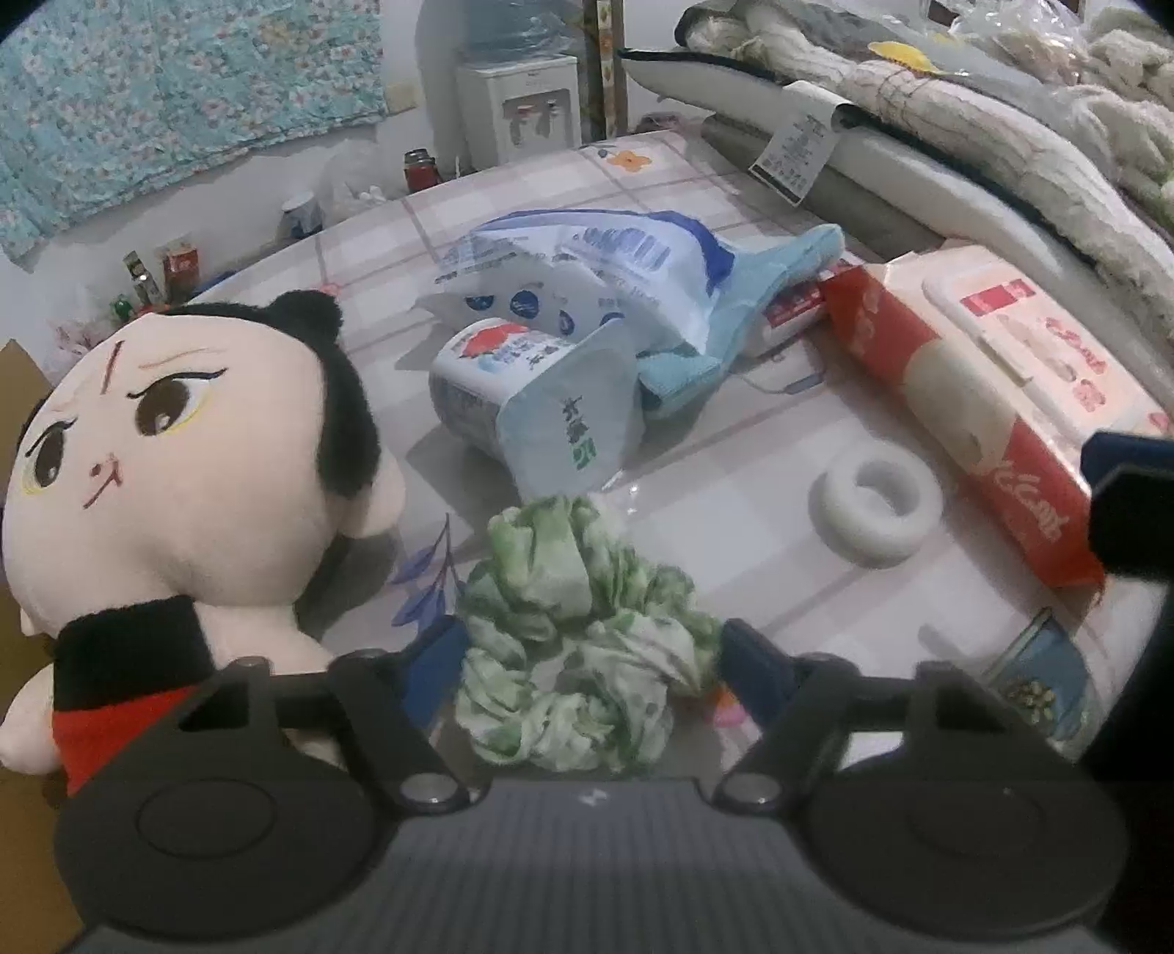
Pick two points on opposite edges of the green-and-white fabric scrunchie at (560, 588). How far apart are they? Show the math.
Real size ~ 7.6 cm
Edges: (586, 769), (590, 501)
Size in the image = sqrt((590 - 586)**2 + (769 - 501)**2) = 268 px
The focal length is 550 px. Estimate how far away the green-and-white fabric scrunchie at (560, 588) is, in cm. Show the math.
Depth = focal length * real size / size in the image = 550 * 7.6 / 268 = 15.6 cm
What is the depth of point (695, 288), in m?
0.214
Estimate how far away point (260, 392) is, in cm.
13.7
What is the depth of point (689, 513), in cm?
20.5
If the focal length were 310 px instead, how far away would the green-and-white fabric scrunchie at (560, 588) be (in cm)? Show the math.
Depth = focal length * real size / size in the image = 310 * 7.6 / 268 = 8.8 cm
